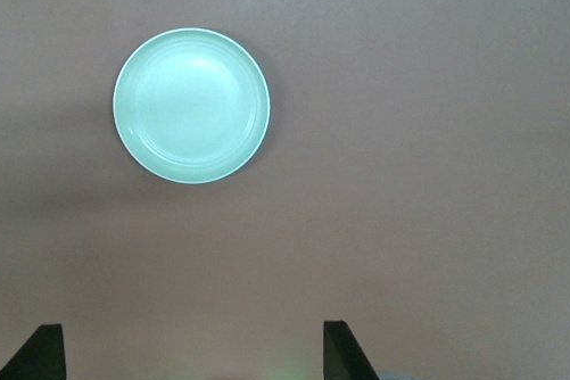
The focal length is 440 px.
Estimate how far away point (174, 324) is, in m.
0.674
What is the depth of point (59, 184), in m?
0.604
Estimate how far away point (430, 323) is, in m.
0.685
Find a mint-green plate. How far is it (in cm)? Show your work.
Pixel: (191, 92)
Opposite edges: (114, 105), (269, 105)
Span in pixels = 269 - 114 = 155 px
Actual span: about 19.6 cm
Distance = focal length * actual span / span in pixels = 440 * 19.6 / 155 = 55.6 cm
